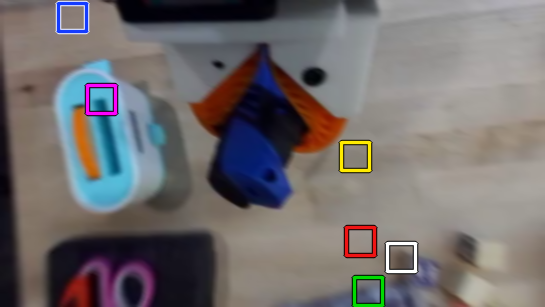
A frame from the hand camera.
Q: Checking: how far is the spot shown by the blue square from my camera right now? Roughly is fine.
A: 390 mm
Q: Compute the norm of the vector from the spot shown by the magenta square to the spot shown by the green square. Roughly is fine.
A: 343 mm
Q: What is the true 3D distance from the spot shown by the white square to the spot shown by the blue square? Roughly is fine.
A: 498 mm
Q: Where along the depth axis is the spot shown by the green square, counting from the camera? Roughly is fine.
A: 345 mm
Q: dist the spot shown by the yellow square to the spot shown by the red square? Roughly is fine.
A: 101 mm
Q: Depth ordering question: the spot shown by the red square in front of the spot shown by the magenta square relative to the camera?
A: nope
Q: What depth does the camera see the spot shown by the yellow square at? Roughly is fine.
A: 374 mm
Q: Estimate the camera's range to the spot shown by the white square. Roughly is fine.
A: 365 mm
